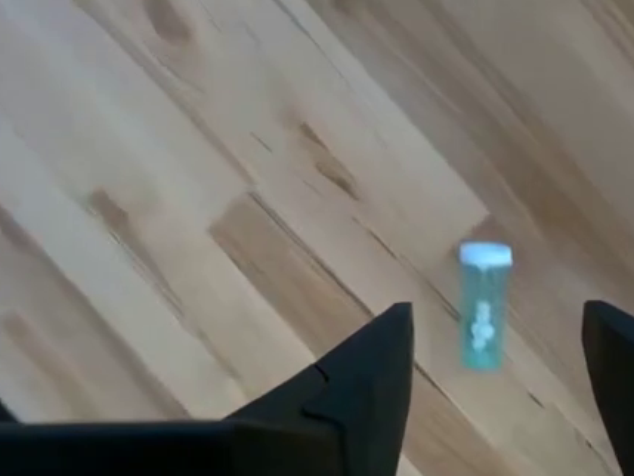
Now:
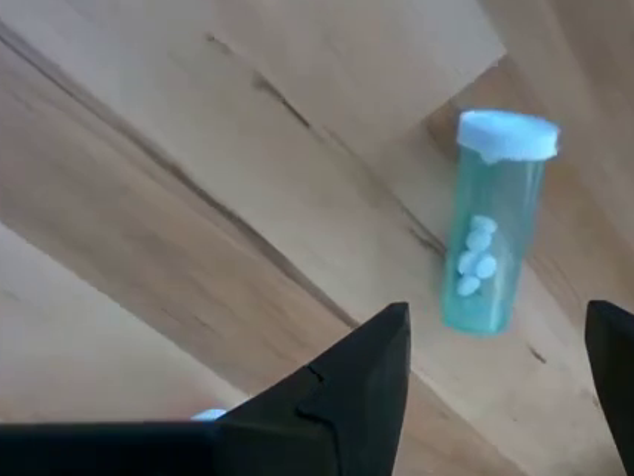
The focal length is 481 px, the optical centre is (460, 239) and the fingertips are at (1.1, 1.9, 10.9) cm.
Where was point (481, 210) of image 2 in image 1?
[480, 298]
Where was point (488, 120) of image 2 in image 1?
[474, 247]
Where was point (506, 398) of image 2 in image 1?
[516, 429]
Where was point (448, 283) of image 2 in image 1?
[465, 340]
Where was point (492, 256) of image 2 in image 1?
[491, 325]
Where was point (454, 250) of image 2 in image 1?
[466, 320]
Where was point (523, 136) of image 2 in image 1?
[491, 254]
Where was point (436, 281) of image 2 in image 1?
[459, 340]
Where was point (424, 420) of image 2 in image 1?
[467, 445]
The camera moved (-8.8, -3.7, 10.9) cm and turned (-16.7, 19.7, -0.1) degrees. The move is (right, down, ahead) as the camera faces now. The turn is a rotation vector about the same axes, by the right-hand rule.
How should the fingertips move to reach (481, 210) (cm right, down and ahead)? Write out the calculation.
Same point in image 1: (480, 298)
Lens distortion: small
Corrected for the turn = (480, 298) rotated by (16.7, -19.7, 0.1) degrees = (308, 155)
Shift in x = 308 − 481 = -173 px
Pixels from centre = 308 − 460 = -152 px
Depth = (focal length × move right − pixels from centre × move ahead) ÷ shift = (481 × (-8.8) − (-152) × 10.9) ÷ (-173) = (-4232.8 − (-1656.8)) ÷ (-173) = -2576 ÷ (-173) = 14.9 cm
Right of the camera = (x − centre x) × depth ÷ focal length = (481 − 460) × 14.9 ÷ 481 = 0.7 cm
Down from the camera = (y − centre y) × depth ÷ focal length = (210 − 239) × 14.9 ÷ 481 = -0.9 cm
Offset = (right, down, depth) − fingertips = (0.7, -0.9, 14.9) − (1.1, 1.9, 10.9) = (-0.4, -2.8, 4.0) cm
Is that point where the fingertips would close? no
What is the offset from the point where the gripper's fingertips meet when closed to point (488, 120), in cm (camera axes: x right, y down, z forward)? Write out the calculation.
Same point in image 1: (474, 247)
Lens distortion: small
Corrected for the turn = (474, 247) rotated by (16.7, -19.7, 0.1) degrees = (299, 98)
Shift in x = 299 − 488 = -189 px
Pixels from centre = 299 − 460 = -161 px
Depth = (focal length × move right − pixels from centre × move ahead) ÷ shift = (481 × (-8.8) − (-161) × 10.9) ÷ (-189) = (-4232.8 − (-1754.9)) ÷ (-189) = -2477.9 ÷ (-189) = 13.1 cm
Right of the camera = (x − centre x) × depth ÷ focal length = (488 − 460) × 13.1 ÷ 481 = 0.8 cm
Down from the camera = (y − centre y) × depth ÷ focal length = (120 − 239) × 13.1 ÷ 481 = -3.2 cm
Offset = (right, down, depth) − fingertips = (0.8, -3.2, 13.1) − (1.1, 1.9, 10.9) = (-0.3, -5.1, 2.2) cm
Is that point where the fingertips would close? no
